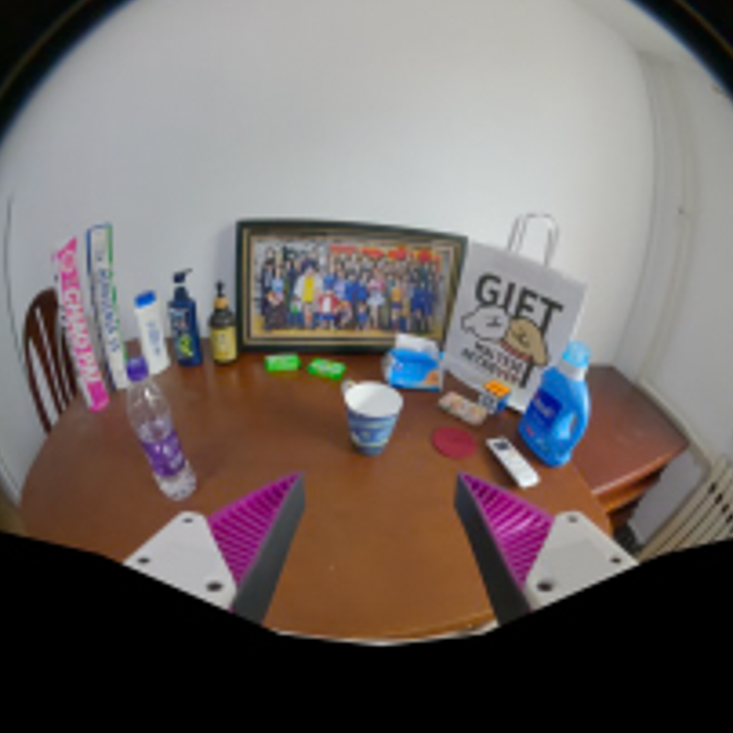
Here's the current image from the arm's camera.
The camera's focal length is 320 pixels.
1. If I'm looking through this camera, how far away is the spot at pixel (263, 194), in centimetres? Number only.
68.7
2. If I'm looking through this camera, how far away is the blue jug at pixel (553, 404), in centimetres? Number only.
52.6
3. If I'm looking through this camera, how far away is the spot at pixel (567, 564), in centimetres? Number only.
6.2
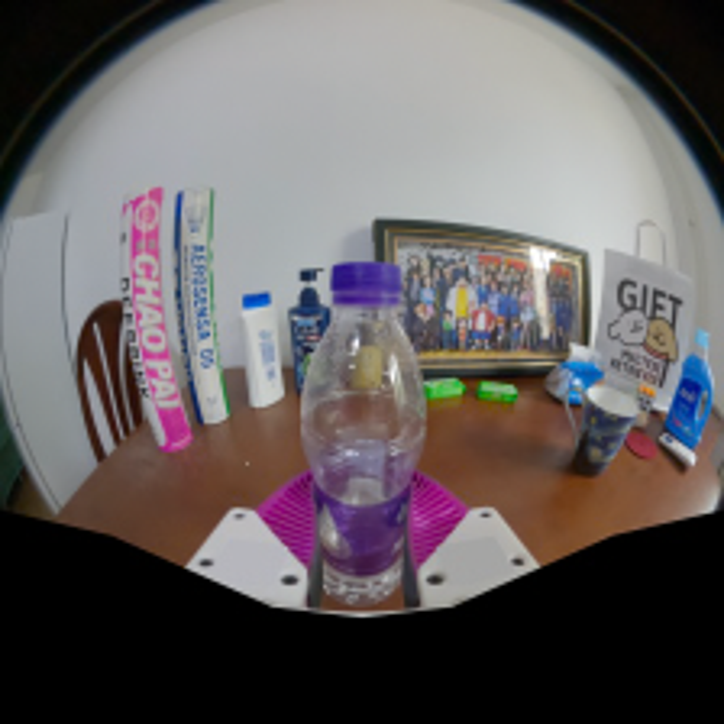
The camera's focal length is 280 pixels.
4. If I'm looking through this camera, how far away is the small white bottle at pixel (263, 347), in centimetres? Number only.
46.1
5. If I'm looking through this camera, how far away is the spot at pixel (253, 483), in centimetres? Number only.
30.3
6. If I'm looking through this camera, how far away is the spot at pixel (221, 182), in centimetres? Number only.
53.2
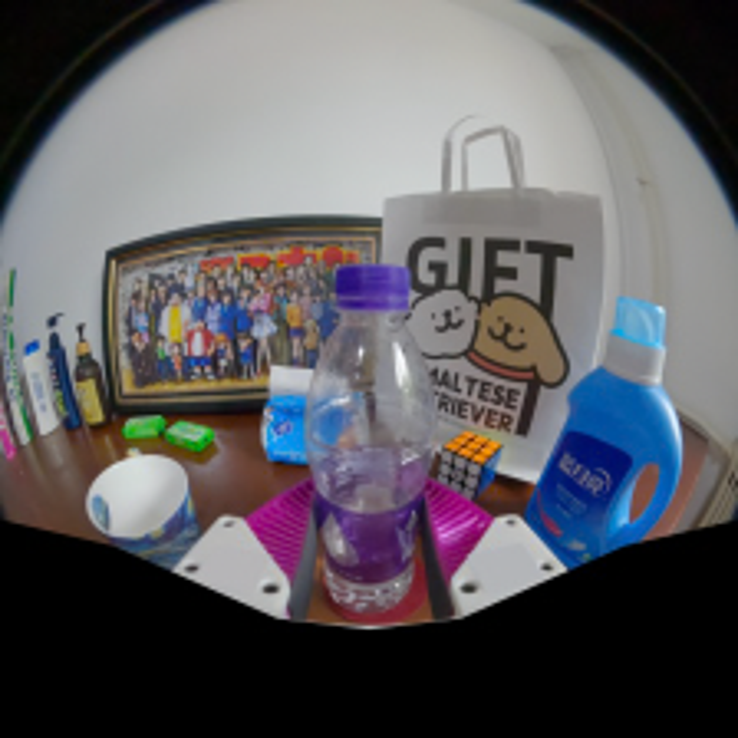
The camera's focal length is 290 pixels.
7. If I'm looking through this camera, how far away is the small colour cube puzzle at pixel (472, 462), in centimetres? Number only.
27.8
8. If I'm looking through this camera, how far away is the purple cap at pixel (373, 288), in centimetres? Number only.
9.4
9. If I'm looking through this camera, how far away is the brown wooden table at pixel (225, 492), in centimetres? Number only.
28.7
